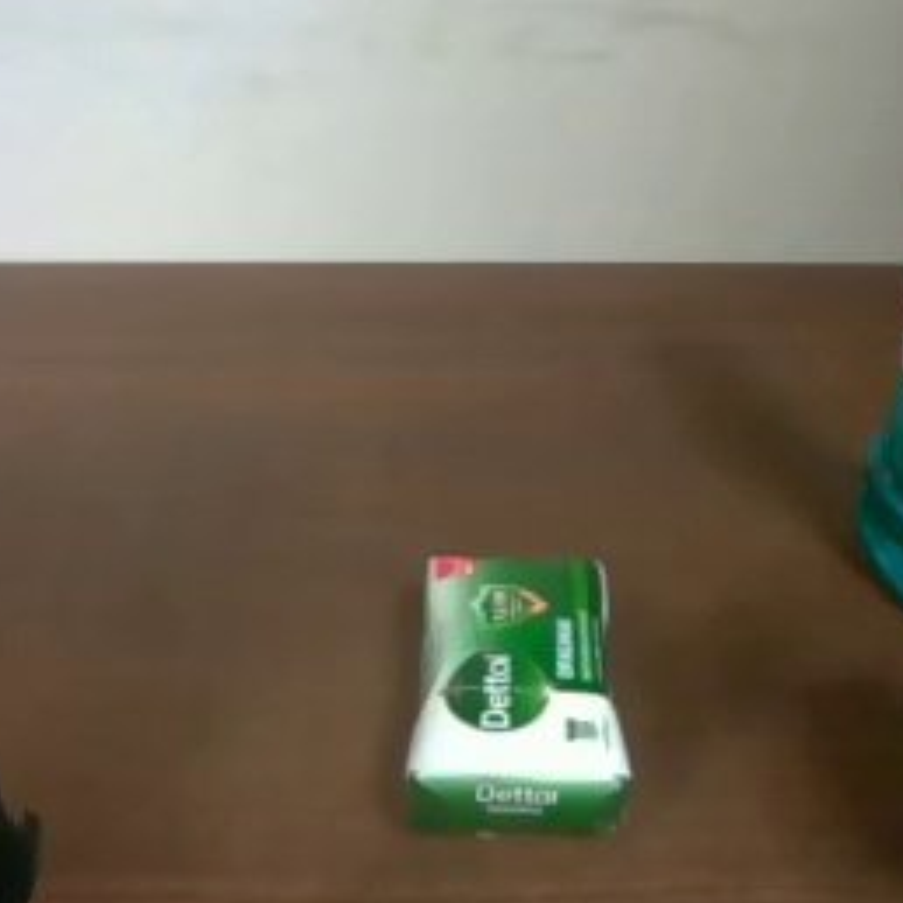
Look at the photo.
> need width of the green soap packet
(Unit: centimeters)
Approx. 5.0 centimetres.
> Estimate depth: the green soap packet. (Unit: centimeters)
Approx. 28.4 centimetres.
